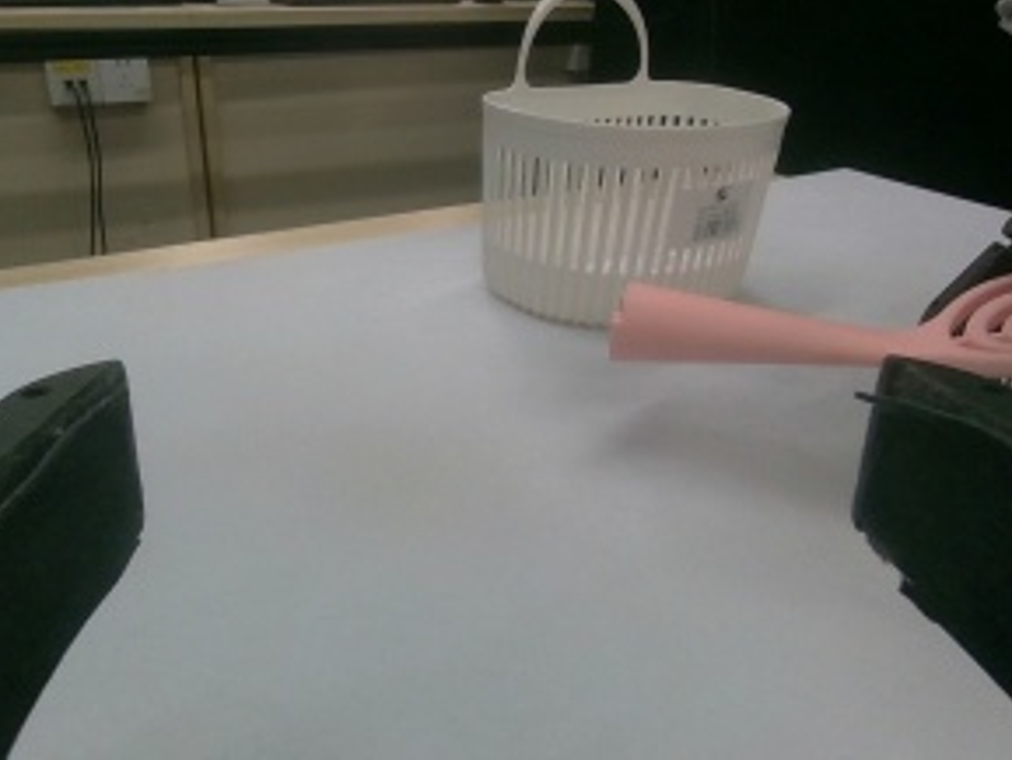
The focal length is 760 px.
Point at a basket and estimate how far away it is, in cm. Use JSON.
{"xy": [628, 166], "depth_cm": 33.3}
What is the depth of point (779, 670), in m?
0.198
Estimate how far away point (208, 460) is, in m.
0.274
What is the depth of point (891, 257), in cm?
47.8
